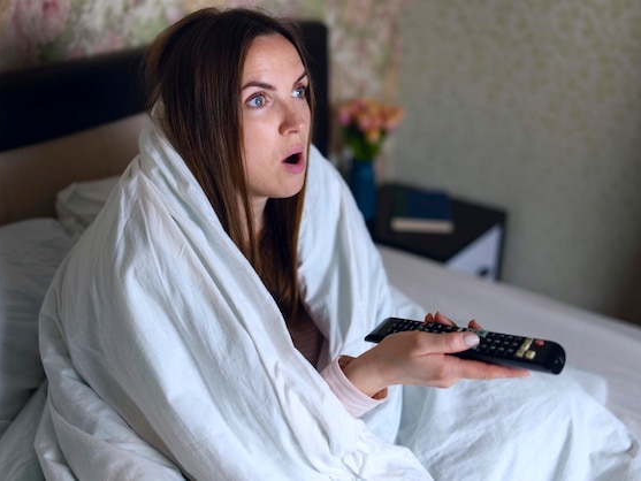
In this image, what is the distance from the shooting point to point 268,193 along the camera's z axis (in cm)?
103

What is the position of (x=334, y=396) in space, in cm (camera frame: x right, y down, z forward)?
(2, 19, 90)

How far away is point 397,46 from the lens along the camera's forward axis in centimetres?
226

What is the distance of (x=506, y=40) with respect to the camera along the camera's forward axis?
2.03 meters

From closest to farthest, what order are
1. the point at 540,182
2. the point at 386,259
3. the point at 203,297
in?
the point at 203,297
the point at 386,259
the point at 540,182

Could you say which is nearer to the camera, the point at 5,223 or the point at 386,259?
the point at 5,223

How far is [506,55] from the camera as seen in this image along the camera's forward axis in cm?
205

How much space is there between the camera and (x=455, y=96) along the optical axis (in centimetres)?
220

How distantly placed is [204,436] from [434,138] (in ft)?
5.35

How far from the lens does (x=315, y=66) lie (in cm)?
182

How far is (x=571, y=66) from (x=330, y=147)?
0.71 meters

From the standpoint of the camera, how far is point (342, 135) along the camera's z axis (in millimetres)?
2105

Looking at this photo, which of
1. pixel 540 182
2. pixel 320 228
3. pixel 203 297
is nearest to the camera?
pixel 203 297

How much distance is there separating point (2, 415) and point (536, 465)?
0.76 meters

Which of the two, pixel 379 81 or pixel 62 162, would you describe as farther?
pixel 379 81

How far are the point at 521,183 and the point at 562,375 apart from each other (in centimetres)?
110

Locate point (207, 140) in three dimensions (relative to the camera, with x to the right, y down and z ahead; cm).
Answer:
(-15, -13, 95)

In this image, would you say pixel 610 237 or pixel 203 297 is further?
pixel 610 237

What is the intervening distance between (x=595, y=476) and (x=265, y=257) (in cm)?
59

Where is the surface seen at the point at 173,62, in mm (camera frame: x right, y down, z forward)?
(-195, -235, 957)

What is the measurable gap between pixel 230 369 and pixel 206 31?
1.44 ft

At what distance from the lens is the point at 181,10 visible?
159 centimetres

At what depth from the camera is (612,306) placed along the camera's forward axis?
2.09 metres
